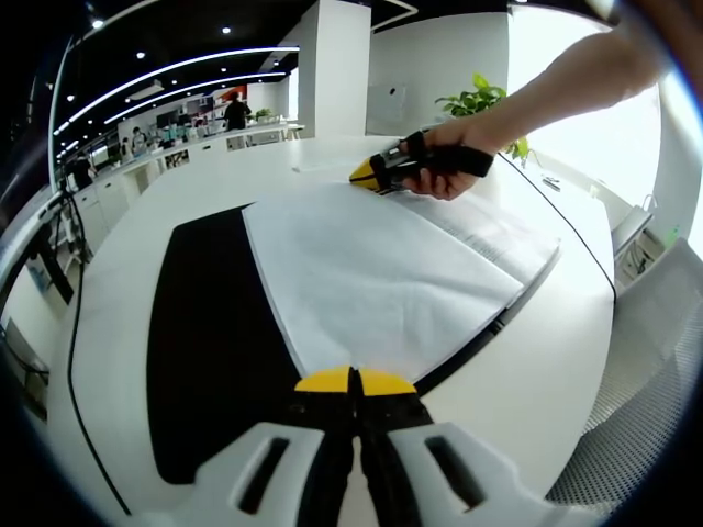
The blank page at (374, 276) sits 18.4cm from the camera.
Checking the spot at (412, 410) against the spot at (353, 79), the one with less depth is the spot at (412, 410).
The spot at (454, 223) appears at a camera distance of 25.4cm.
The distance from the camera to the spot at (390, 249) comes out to 21.2cm.
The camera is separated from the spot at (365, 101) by 248.5cm.
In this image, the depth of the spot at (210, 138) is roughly 183.0cm.
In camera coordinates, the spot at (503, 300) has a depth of 15.8cm.
